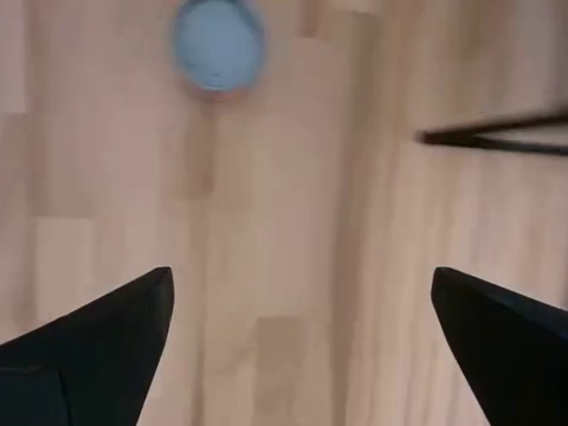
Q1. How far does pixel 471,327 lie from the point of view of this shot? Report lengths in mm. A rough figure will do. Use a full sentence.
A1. Seen from the camera, pixel 471,327 lies at a depth of 91 mm.

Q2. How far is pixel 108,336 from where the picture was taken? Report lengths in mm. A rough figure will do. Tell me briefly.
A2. The camera depth at pixel 108,336 is 70 mm.

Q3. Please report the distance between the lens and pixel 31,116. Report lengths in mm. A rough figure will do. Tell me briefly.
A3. The distance from the camera to pixel 31,116 is 285 mm.

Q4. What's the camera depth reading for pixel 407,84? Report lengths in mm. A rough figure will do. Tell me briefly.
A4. The camera is separated from pixel 407,84 by 344 mm.

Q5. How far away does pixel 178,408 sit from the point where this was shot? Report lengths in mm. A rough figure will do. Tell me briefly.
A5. Pixel 178,408 has a depth from the camera of 338 mm.

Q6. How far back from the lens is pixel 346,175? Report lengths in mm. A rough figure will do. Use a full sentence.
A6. From the viewpoint of this photo, pixel 346,175 is 343 mm away.

